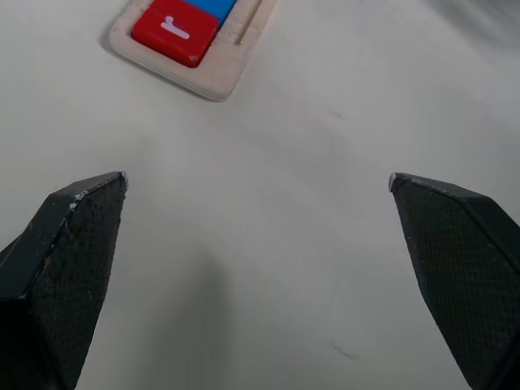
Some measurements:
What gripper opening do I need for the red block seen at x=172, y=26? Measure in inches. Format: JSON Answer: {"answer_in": 1.2}
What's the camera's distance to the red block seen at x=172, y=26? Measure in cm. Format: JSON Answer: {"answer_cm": 16.7}
